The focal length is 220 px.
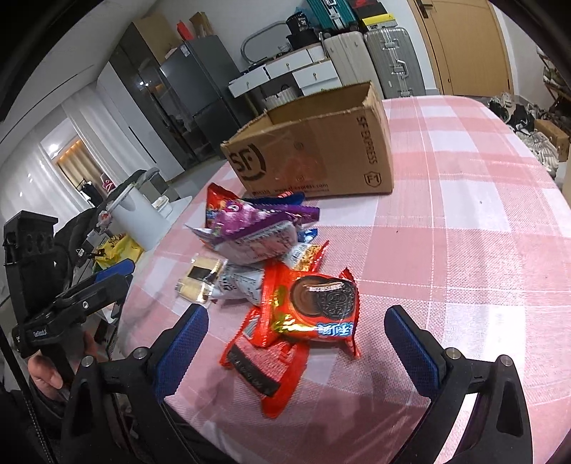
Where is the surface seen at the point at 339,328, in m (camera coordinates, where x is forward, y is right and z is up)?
(0.139, 0.030, -0.055)

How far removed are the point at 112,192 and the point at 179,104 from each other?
4.491 ft

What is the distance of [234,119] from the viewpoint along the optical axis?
2.037 metres

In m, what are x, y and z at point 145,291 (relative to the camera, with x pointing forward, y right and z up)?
(0.359, -0.302, -0.088)

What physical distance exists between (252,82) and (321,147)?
2135 mm

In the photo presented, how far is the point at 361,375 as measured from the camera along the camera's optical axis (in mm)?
138

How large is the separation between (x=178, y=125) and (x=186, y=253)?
9.629ft

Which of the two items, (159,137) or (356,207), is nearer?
(356,207)

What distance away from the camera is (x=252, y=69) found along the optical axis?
1.626m

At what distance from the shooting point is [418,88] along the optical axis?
49.38 inches

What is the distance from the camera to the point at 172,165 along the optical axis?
9.543 ft

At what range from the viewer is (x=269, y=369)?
140 mm

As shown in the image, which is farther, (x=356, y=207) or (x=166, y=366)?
(x=356, y=207)

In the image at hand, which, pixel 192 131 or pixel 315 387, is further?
pixel 192 131

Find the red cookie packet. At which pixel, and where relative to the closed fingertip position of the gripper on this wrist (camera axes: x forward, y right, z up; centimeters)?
(314, 311), offset (2.0, 1.2, -0.8)

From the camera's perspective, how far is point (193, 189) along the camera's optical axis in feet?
7.879

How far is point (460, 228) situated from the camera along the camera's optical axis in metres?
0.173

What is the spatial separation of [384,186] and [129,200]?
82.6cm
